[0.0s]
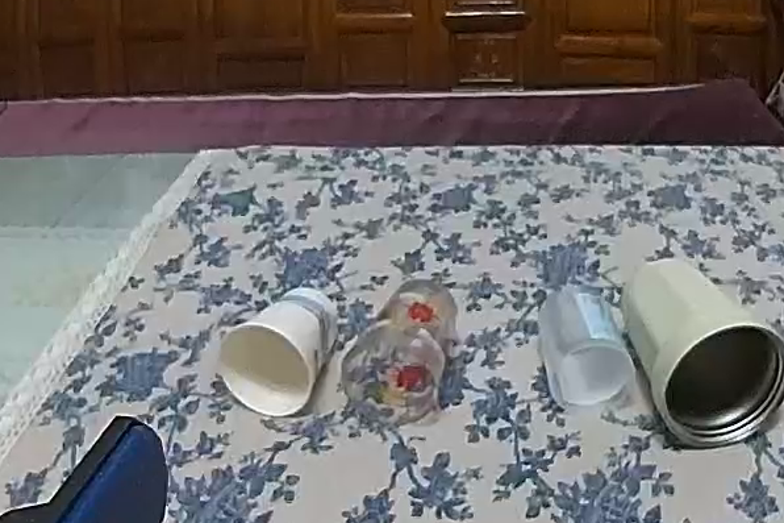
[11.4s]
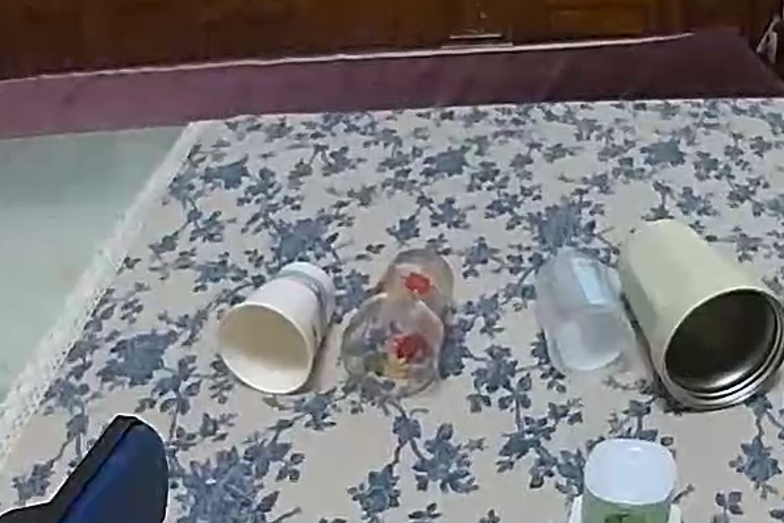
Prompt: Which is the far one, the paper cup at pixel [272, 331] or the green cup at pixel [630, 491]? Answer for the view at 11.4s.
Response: The paper cup

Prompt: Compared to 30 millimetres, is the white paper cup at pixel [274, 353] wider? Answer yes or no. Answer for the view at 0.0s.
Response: Yes

